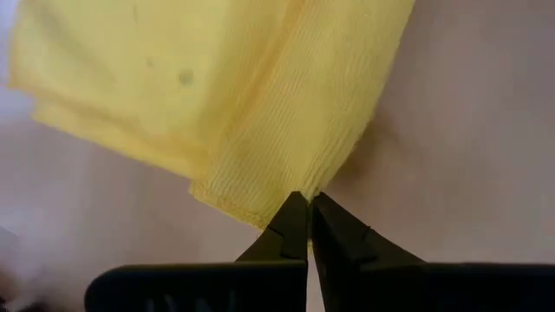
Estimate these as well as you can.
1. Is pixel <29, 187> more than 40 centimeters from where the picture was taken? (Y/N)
N.
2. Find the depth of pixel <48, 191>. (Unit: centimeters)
19.5 centimeters.
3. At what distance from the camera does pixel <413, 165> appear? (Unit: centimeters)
12.8 centimeters.
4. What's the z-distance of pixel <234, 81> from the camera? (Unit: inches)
5.5 inches.
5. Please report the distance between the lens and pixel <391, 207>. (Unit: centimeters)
13.3 centimeters.
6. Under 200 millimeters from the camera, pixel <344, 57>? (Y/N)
Y.
